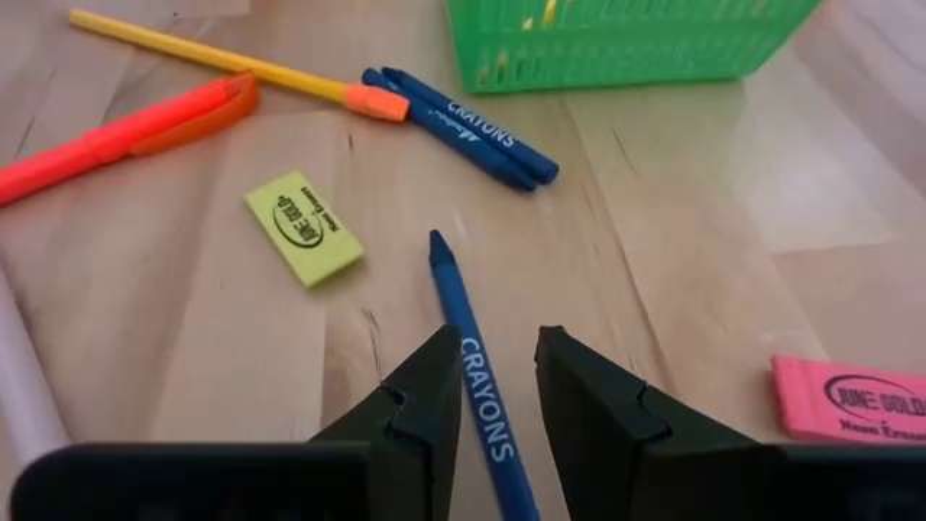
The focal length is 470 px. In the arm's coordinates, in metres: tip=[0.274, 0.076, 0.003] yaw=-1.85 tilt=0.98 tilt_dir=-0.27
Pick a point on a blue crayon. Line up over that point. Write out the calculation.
Blue crayon: pixel (462, 313)
Spot straight below the gripper: (502, 376)
Gap right in the image ≈ -0.011 m
Gap up in the image ≈ 0.016 m
Image right, in the arm's axes = (cos(yaw), sin(yaw)) = (cos(-1.85), sin(-1.85)) = (-0.276, -0.961)
Image up, in the arm's axes = (-sin(yaw), cos(yaw)) = (0.961, -0.276)
Move = gap right × image right + gap up × image up = -0.011 × (-0.276, -0.961) + 0.016 × (0.961, -0.276) = (0.018, 0.006) m
New position = tip + move = (0.274, 0.076) + (0.018, 0.006) = (0.292, 0.082) m
Length of the move = √(0.018² + 0.006²) = 0.019 m
Lined up before the move (within 0.02 m)? 0.019 < 0.02, so yes
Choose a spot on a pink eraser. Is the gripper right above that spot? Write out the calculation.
Pink eraser: pixel (854, 398)
Spot straight below the gripper: (502, 376)
Gap right in the image ≈ 0.087 m
Gap up in the image ≈ -0.009 m
Image right, in the arm's axes = (cos(yaw), sin(yaw)) = (cos(-1.85), sin(-1.85)) = (-0.276, -0.961)
Image up, in the arm's axes = (-sin(yaw), cos(yaw)) = (0.961, -0.276)
Move = gap right × image right + gap up × image up = 0.087 × (-0.276, -0.961) + (-0.009) × (0.961, -0.276) = (-0.033, -0.081) m
New position = tip + move = (0.274, 0.076) + (-0.033, -0.081) = (0.241, -0.005) m
Length of the move = √((-0.033)² + (-0.081)²) = 0.087 m
Lined up (within 0.02 m)? 0.087 ≥ 0.02, so no
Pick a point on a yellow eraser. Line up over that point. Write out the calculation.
Yellow eraser: pixel (303, 229)
Spot straight below the gripper: (502, 376)
Gap right in the image ≈ -0.060 m
Gap up in the image ≈ 0.043 m
Image right, in the arm's axes = (cos(yaw), sin(yaw)) = (cos(-1.85), sin(-1.85)) = (-0.276, -0.961)
Image up, in the arm's axes = (-sin(yaw), cos(yaw)) = (0.961, -0.276)
Move = gap right × image right + gap up × image up = -0.060 × (-0.276, -0.961) + 0.043 × (0.961, -0.276) = (0.058, 0.046) m
New position = tip + move = (0.274, 0.076) + (0.058, 0.046) = (0.332, 0.122) m
Length of the move = √(0.058² + 0.046²) = 0.074 m
Lined up before the move (within 0.02 m)? 0.074 ≥ 0.02, so no
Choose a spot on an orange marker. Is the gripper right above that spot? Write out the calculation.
Orange marker: pixel (130, 133)
Spot straight below the gripper: (502, 376)
Gap right in the image ≈ -0.129 m
Gap up in the image ≈ 0.084 m
Image right, in the arm's axes = (cos(yaw), sin(yaw)) = (cos(-1.85), sin(-1.85)) = (-0.276, -0.961)
Image up, in the arm's axes = (-sin(yaw), cos(yaw)) = (0.961, -0.276)
Move = gap right × image right + gap up × image up = -0.129 × (-0.276, -0.961) + 0.084 × (0.961, -0.276) = (0.116, 0.101) m
New position = tip + move = (0.274, 0.076) + (0.116, 0.101) = (0.390, 0.177) m
Length of the move = √(0.116² + 0.101²) = 0.154 m
Lined up (within 0.02 m)? 0.154 ≥ 0.02, so no
